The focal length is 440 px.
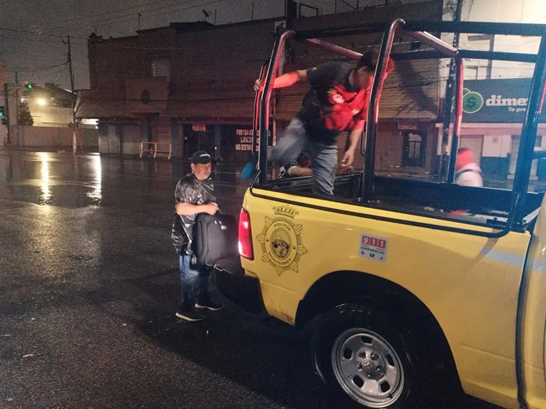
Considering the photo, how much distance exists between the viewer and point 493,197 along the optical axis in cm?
392

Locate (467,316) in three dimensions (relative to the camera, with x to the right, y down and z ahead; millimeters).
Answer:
(1034, 598, 2326)

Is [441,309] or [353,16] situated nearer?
[441,309]

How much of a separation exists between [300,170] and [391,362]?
11.1 feet

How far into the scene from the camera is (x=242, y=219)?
130 inches

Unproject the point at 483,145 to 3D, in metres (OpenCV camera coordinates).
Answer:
(10.82, -3.03, 22.41)

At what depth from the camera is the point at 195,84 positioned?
3142 cm

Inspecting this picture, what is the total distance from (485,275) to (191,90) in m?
31.3

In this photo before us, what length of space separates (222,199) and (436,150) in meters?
15.8

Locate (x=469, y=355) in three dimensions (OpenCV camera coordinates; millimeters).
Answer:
(1067, 820, 2369)

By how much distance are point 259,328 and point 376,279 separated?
192 centimetres

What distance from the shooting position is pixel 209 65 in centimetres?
3138

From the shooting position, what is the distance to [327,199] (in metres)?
2.91

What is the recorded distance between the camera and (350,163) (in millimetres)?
4047

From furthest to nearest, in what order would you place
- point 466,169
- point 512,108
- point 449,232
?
point 512,108
point 466,169
point 449,232

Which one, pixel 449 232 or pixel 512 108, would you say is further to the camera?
pixel 512 108

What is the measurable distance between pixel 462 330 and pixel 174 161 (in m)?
29.3

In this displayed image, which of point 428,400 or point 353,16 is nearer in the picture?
point 428,400

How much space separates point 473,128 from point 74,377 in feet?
75.3

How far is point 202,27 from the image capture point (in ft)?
113

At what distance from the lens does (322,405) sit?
10.0ft

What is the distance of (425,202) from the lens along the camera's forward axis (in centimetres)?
431

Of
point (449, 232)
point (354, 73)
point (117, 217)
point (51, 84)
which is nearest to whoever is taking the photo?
point (449, 232)
